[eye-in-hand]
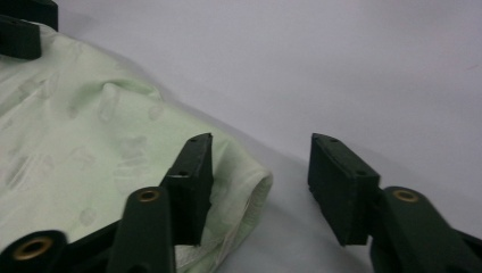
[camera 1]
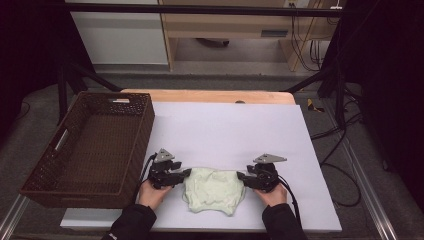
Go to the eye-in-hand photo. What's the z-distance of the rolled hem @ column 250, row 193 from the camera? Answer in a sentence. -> Looking through the camera, the rolled hem @ column 250, row 193 is about 0.082 m away.
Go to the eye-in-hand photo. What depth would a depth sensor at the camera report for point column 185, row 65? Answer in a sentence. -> Seen from the camera, point column 185, row 65 lies at a depth of 0.164 m.
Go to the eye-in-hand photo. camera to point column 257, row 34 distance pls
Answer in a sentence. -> Point column 257, row 34 is at a depth of 0.166 m.
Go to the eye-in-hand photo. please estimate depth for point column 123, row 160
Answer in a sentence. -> The photo places point column 123, row 160 at a depth of 0.107 m.
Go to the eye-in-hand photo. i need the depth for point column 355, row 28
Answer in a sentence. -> Point column 355, row 28 appears at a camera distance of 0.154 m.
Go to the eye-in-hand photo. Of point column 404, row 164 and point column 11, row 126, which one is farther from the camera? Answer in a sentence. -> Between point column 404, row 164 and point column 11, row 126, the one that lies farther from the camera is point column 11, row 126.
